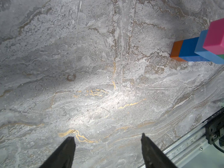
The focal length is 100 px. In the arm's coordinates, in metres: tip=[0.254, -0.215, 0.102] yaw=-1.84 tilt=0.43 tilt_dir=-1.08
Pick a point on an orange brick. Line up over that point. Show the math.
Orange brick: at (176, 50)
Spot straight below the gripper: (92, 106)
Gap right in the picture ≈ 0.169 m
Gap up in the picture ≈ 0.097 m
Picture right, in the arm's axes = (cos(yaw), sin(yaw)) = (cos(-1.84), sin(-1.84)) = (-0.266, -0.964)
Picture up, in the arm's axes = (-sin(yaw), cos(yaw)) = (0.964, -0.266)
Move = gap right × picture right + gap up × picture up = 0.169 × (-0.266, -0.964) + 0.097 × (0.964, -0.266) = (0.049, -0.189) m
Target = tip + move = (0.254, -0.215) + (0.049, -0.189) = (0.303, -0.404) m
Distance to move = √(0.049² + (-0.189)²) = 0.195 m
Lined up before moving (within 0.02 m)? 0.195 ≥ 0.02, so no
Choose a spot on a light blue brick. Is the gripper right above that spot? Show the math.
Light blue brick: at (207, 54)
Spot straight below the gripper: (92, 106)
Gap right in the picture ≈ 0.163 m
Gap up in the picture ≈ 0.082 m
Picture right, in the arm's axes = (cos(yaw), sin(yaw)) = (cos(-1.84), sin(-1.84)) = (-0.266, -0.964)
Picture up, in the arm's axes = (-sin(yaw), cos(yaw)) = (0.964, -0.266)
Move = gap right × picture right + gap up × picture up = 0.163 × (-0.266, -0.964) + 0.082 × (0.964, -0.266) = (0.036, -0.179) m
Target = tip + move = (0.254, -0.215) + (0.036, -0.179) = (0.290, -0.394) m
Distance to move = √(0.036² + (-0.179)²) = 0.183 m
Lined up (within 0.02 m)? 0.183 ≥ 0.02, so no
